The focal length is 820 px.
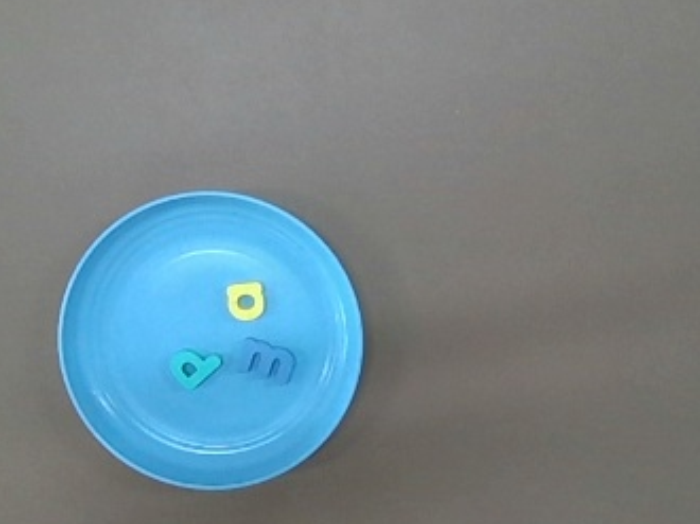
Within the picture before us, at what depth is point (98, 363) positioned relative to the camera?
1.764 ft

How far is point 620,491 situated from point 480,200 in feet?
0.746

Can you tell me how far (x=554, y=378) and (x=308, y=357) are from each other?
0.170m

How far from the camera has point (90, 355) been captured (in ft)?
1.755

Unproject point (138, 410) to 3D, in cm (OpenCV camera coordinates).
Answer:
(-14.3, 10.0, 54.6)

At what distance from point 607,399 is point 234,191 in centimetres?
29.2

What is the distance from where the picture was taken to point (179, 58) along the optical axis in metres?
0.531

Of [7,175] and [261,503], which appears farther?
[261,503]

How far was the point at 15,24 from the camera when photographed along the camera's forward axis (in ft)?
1.712

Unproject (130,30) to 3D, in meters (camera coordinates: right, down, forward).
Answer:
(-0.143, -0.150, 0.527)

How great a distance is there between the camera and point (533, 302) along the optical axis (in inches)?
22.19

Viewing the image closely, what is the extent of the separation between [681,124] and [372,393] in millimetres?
273

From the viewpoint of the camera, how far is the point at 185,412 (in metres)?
0.550

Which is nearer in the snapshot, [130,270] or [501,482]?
[130,270]

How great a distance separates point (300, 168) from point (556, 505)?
294mm

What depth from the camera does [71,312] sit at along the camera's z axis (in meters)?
0.523

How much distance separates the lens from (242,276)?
1.785 ft

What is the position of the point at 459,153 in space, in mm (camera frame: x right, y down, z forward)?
(72, -71, 550)

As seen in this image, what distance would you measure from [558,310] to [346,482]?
0.614 ft

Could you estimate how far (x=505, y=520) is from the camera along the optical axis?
1.898ft
